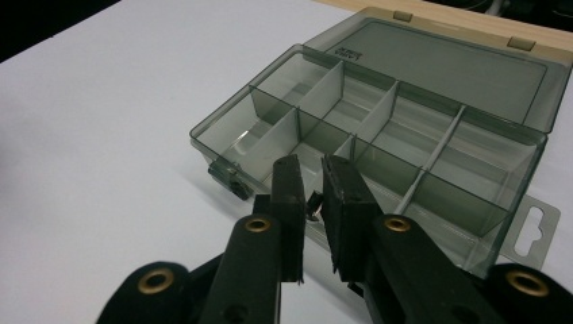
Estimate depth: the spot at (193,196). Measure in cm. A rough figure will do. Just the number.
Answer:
23
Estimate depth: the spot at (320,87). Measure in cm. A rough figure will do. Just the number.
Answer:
23
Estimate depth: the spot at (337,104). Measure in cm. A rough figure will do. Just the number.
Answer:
27
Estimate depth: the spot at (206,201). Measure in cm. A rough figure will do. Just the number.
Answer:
22
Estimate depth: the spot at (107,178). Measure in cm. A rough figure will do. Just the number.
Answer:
25
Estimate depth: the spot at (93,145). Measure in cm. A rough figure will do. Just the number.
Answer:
27
